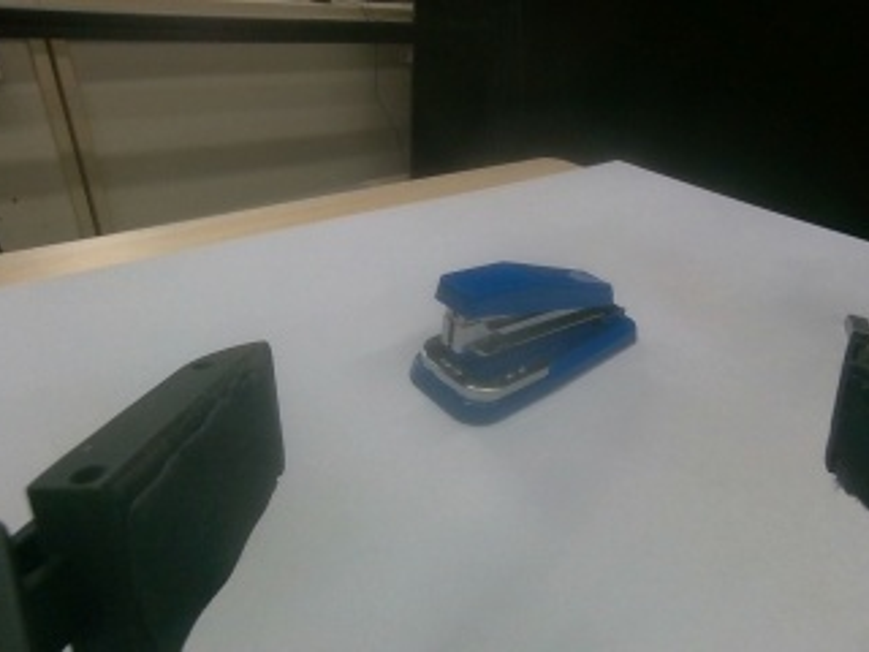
What's the stapler @ <536, 324>'s width in m? Answer in JSON.
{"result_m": 0.069}
From end to end, how long is the stapler @ <536, 324> in m? Answer in JSON.
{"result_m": 0.109}
What depth would a depth sensor at the camera report for the stapler @ <536, 324> in m? Answer in JSON.
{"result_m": 0.299}
